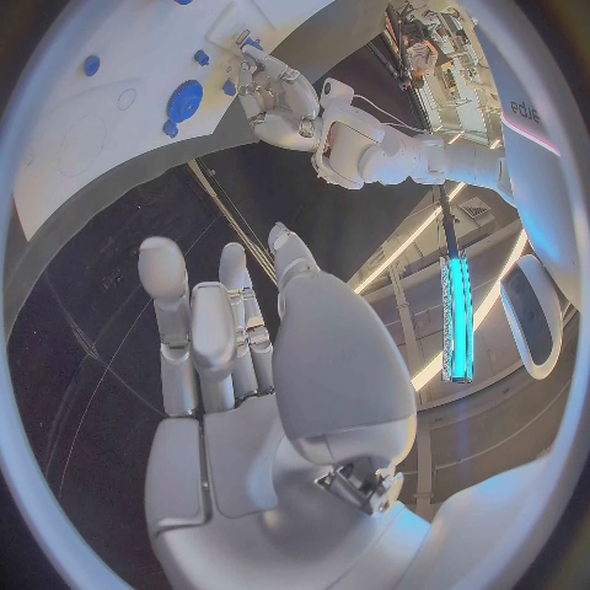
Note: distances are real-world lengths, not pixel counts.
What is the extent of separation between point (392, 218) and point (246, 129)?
1364mm

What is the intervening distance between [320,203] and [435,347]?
101.41 inches

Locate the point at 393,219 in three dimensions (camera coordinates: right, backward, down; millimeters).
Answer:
(950, -1271, -552)

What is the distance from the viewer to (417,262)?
9.496 ft

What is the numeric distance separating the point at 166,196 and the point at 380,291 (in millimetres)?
3506

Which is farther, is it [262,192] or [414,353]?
[414,353]

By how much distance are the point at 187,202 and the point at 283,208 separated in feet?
2.248

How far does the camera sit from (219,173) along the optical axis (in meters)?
1.002

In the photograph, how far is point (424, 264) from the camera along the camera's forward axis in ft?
8.880

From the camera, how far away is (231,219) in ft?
3.194

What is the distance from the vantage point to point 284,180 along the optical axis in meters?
1.085

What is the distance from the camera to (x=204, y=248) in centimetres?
80.6

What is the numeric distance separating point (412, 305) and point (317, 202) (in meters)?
2.420

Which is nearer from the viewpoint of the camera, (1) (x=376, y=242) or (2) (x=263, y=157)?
(2) (x=263, y=157)

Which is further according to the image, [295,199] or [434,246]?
[434,246]

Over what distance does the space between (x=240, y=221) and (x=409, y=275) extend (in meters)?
3.235

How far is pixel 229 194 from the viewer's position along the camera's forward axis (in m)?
1.081

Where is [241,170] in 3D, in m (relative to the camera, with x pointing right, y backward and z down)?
(-0.341, -1.020, -0.711)

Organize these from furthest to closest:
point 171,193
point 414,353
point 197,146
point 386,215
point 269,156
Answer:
1. point 414,353
2. point 386,215
3. point 269,156
4. point 171,193
5. point 197,146

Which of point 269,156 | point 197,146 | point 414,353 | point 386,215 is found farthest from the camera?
point 414,353

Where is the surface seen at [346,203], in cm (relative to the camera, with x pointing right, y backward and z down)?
(45.2, -120.3, -58.8)

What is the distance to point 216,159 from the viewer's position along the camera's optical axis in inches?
37.43

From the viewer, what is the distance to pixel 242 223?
1.178 metres
